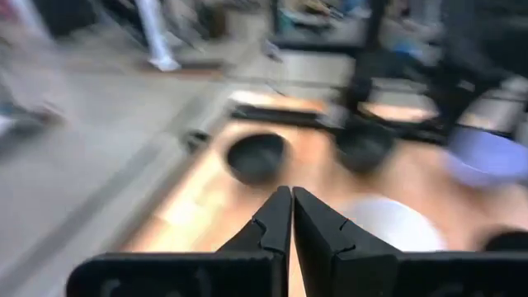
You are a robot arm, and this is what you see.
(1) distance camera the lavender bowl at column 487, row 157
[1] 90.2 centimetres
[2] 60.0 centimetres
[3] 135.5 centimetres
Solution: [2] 60.0 centimetres
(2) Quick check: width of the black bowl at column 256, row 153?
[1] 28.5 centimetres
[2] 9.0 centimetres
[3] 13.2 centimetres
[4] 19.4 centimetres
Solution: [3] 13.2 centimetres
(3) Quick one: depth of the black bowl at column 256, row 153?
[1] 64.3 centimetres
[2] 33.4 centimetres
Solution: [1] 64.3 centimetres
